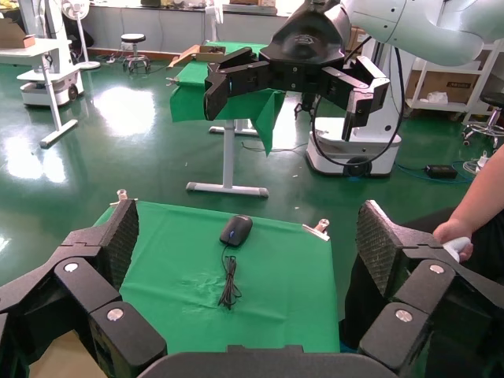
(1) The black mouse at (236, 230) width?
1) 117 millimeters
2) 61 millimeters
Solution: 2)
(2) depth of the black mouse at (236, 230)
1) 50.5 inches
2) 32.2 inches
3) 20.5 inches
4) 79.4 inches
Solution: 2)
